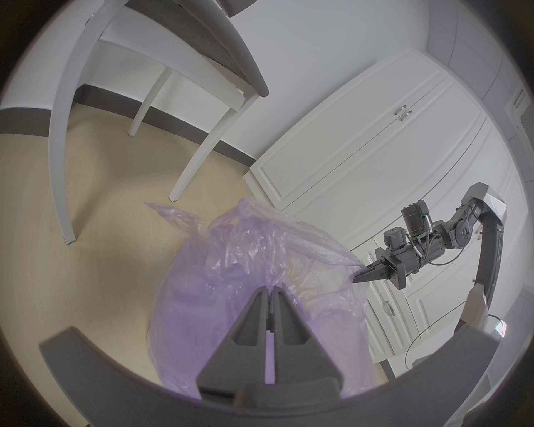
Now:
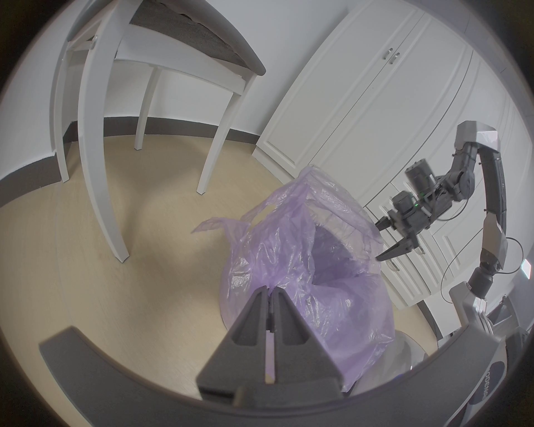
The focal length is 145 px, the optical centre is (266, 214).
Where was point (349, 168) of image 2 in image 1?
[334, 214]
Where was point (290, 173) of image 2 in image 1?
[274, 204]
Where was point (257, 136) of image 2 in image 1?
[253, 160]
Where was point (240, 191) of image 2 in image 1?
[216, 210]
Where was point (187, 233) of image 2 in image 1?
[140, 238]
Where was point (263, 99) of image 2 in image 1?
[269, 127]
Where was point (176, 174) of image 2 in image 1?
[156, 172]
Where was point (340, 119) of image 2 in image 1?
[337, 164]
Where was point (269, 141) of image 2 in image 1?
[262, 169]
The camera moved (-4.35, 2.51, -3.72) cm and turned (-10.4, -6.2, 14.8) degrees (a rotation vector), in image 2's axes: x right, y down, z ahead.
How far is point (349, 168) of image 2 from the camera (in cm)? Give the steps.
In image 1: (334, 214)
Lens distortion: too large to triangulate
Estimated depth ≈ 69.0 cm
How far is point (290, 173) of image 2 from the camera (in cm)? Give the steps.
In image 1: (274, 204)
Lens distortion: small
With the camera's turn undone = (274, 204) rotated by (10.4, 6.2, -14.8) degrees = (284, 173)
Parallax in x = 284 - 290 = -6 px, too small to triangulate
Estimated depth ≈ 88.8 cm
